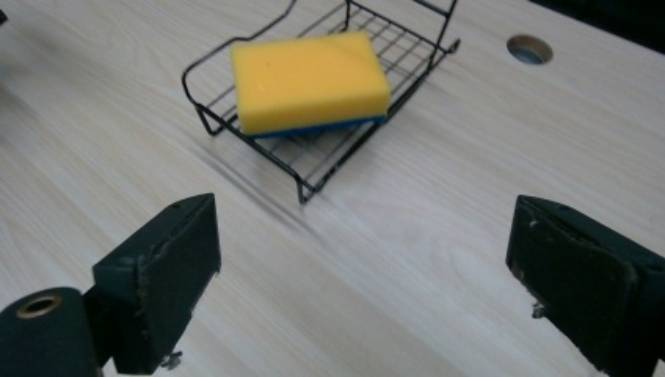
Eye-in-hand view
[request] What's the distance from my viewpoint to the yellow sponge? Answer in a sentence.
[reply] From where the picture was taken, the yellow sponge is about 0.243 m away.
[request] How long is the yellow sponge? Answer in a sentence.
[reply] Taking its longest dimension, the yellow sponge measures about 0.107 m.
